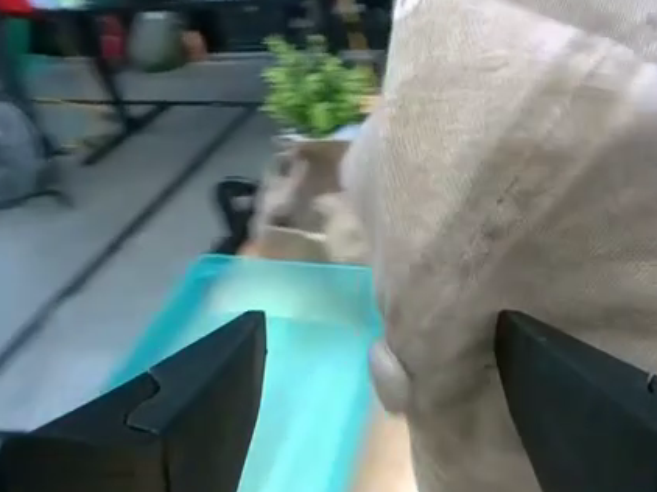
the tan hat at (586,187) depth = 3.6 inches
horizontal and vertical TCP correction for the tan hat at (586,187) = right 1.4 inches, up 1.4 inches
